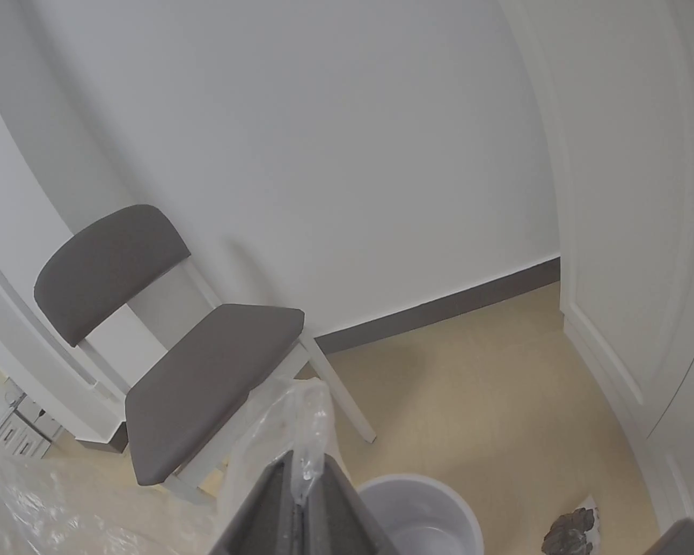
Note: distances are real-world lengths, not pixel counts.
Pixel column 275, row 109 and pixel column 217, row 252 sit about 18.5 inches from each other.
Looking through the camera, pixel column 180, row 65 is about 22.2 inches away.
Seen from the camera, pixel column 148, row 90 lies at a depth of 23.1 inches.
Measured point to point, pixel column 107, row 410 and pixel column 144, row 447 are 44.9 inches apart.
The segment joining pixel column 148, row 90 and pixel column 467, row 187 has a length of 36.4 inches.
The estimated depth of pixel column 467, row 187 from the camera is 28.9 inches.
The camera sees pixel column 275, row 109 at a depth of 25.4 inches.
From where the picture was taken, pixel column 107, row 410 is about 37.2 inches away.
